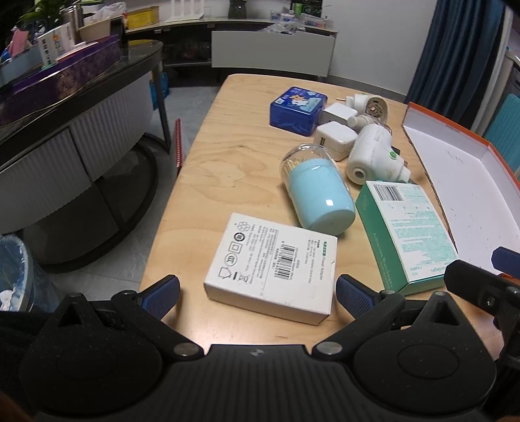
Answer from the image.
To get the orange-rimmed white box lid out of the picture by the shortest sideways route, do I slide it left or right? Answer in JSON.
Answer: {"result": "right"}
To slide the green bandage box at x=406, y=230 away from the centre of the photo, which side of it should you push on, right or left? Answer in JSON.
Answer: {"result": "left"}
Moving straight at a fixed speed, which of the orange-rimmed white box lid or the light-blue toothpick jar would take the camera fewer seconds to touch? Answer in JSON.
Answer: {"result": "the light-blue toothpick jar"}
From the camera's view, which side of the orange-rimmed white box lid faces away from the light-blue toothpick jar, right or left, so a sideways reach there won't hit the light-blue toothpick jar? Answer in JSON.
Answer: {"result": "right"}
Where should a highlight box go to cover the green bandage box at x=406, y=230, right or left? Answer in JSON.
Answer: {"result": "right"}
